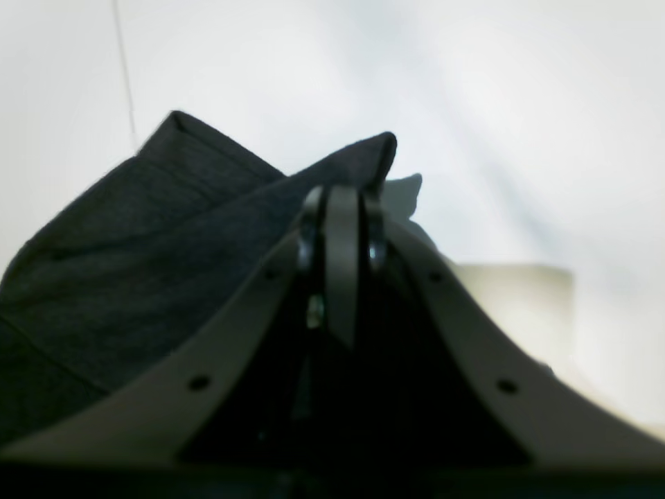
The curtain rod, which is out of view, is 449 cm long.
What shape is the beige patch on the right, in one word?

Rectangular

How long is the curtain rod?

The curtain rod is 449 cm long.

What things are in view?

Dark cloth, black gripper, white surface, beige patch

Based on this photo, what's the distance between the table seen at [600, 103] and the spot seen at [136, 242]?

19.3 centimetres

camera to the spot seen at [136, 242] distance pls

17.1 centimetres

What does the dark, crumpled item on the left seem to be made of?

It seems to be made of fabric.

